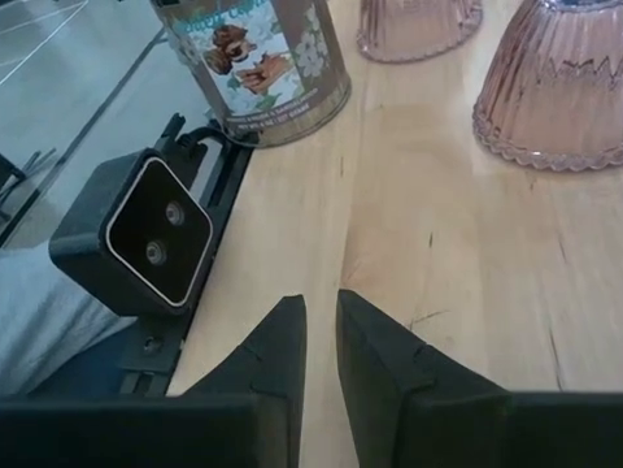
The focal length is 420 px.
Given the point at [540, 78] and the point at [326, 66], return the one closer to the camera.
the point at [540, 78]
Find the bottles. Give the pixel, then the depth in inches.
not visible
